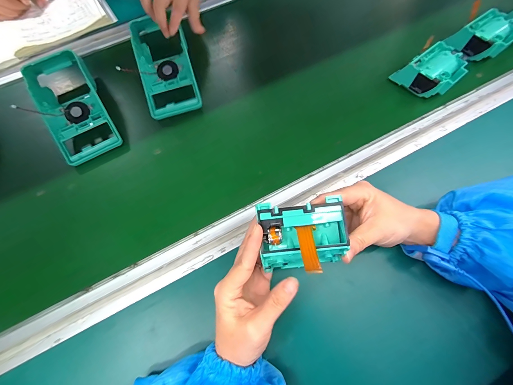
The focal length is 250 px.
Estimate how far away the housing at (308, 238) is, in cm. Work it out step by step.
Edge pixels: (262, 241), (349, 241)
Real size ≈ 7.2 cm
Apparent size = 349 − 262 = 87 px
Distance from the camera = focal length × real size / apparent size = 250 × 7.2 / 87 = 20.7 cm
